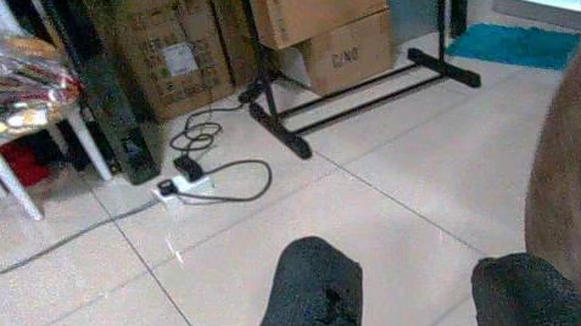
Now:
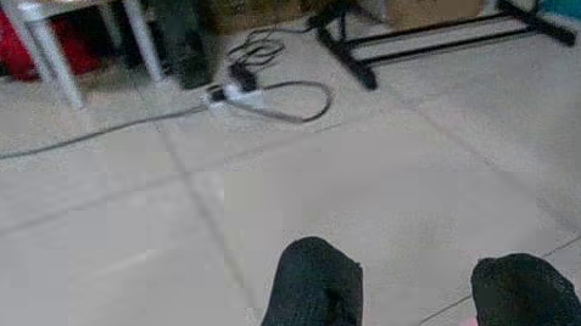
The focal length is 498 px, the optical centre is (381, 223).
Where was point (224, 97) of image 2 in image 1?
[175, 190]
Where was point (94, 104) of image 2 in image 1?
[52, 212]
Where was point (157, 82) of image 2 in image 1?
[109, 181]
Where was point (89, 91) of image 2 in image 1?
[45, 201]
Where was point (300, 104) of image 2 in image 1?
[244, 183]
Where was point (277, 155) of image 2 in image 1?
[230, 236]
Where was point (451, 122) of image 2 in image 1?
[380, 178]
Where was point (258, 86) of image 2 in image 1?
[205, 172]
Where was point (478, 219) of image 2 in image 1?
[412, 267]
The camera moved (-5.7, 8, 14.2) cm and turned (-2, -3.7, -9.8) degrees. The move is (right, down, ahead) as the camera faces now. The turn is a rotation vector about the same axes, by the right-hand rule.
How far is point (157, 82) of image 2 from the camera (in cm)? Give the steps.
In image 1: (109, 181)
Lens distortion: small
Corrected for the turn = (109, 181) rotated by (2, 3.7, 9.8) degrees = (160, 123)
Parallax in y = 123 - 82 = 41 px
Pixels from centre = 123 - 223 = -100 px
Depth = (focal length * move down - pixels from centre * move ahead) / parallax = (498 * 8 - (-100) * 14.2) / 41 = (3984 - (-1420)) / 41 = 5404 / 41 = 131.8 cm
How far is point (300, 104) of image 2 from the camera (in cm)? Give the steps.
In image 1: (244, 183)
Lens distortion: small
Corrected for the turn = (244, 183) rotated by (2, 3.7, 9.8) degrees = (288, 146)
Parallax in y = 146 - 104 = 42 px
Pixels from centre = 146 - 223 = -77 px
Depth = (focal length * move down - pixels from centre * move ahead) / parallax = (498 * 8 - (-77) * 14.2) / 42 = (3984 - (-1093.4)) / 42 = 5077.4 / 42 = 120.9 cm
